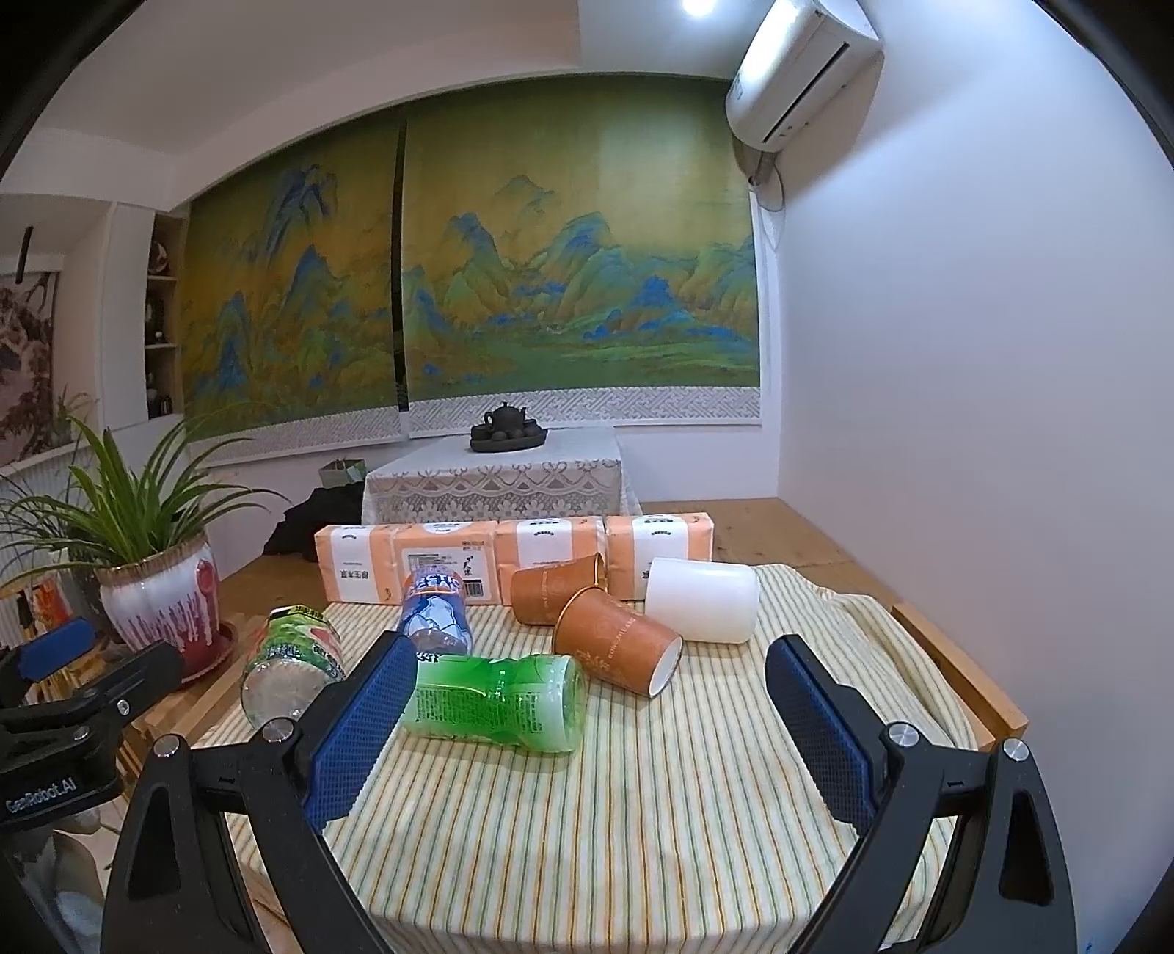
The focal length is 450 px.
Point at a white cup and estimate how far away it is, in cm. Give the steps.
Pixel: (703, 601)
Opposite edges: (698, 640), (705, 561)
Apparent span = √((705 − 698)² + (640 − 561)²) = 79 px
Physical span ≈ 6.8 cm
Distance from the camera = focal length × physical span / apparent span = 450 × 6.8 / 79 = 38.7 cm
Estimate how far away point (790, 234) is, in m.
1.366
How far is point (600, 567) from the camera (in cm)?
42.2
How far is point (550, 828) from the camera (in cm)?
21.2
